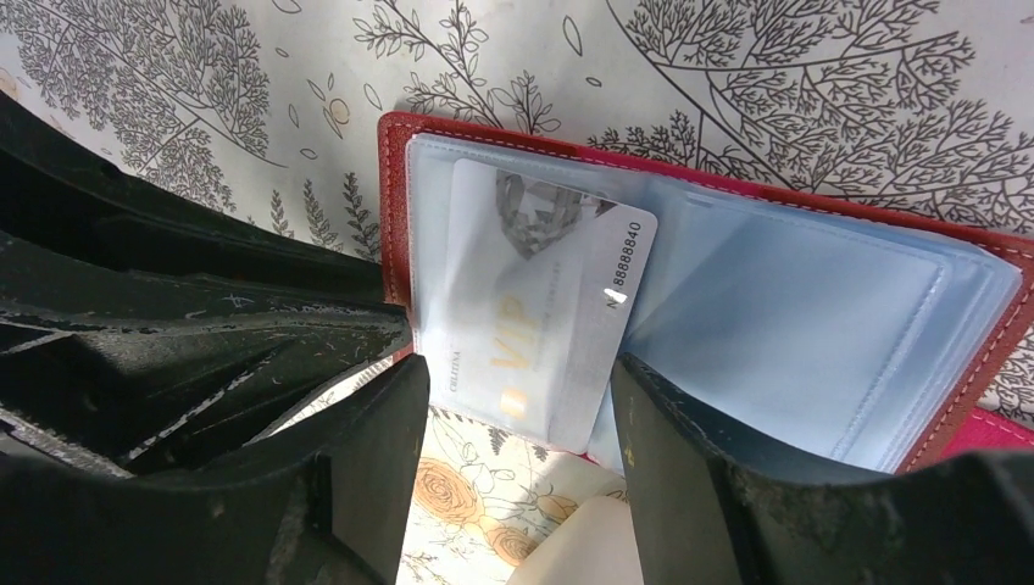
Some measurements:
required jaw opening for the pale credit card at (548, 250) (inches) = 2.2
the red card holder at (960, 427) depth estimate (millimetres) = 120
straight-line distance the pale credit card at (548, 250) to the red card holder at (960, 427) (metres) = 0.105
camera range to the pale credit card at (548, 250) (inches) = 5.5
